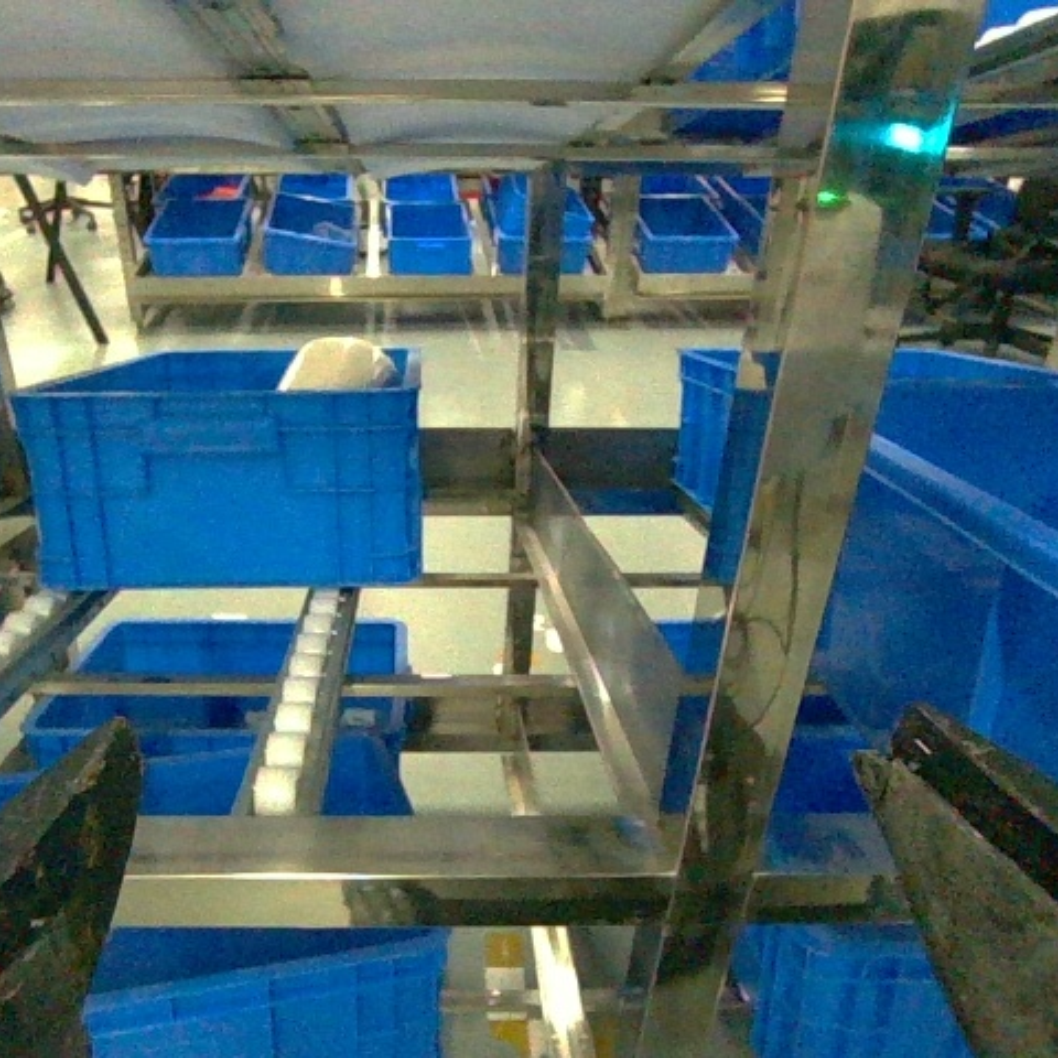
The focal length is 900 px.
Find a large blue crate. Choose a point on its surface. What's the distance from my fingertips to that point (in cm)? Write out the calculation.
Where the fingertips would meet: at (519, 754), depth ≈ 10.0 cm
Large blue crate: at (181, 474), depth ≈ 69.3 cm
Forward = object depth - fingertip depth = 69.3 - 10.0 = 59.3 cm
Right of the fingertips ≈ -21.0 cm
Down from the fingertips ≈ -8.2 cm
Distance = √(forward² + right² + down²) = √(59.3² + (-21.0)² + (-8.2)²) = 63.4 cm
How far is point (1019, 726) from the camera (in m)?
0.37
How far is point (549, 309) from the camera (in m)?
1.00
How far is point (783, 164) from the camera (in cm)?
30.6
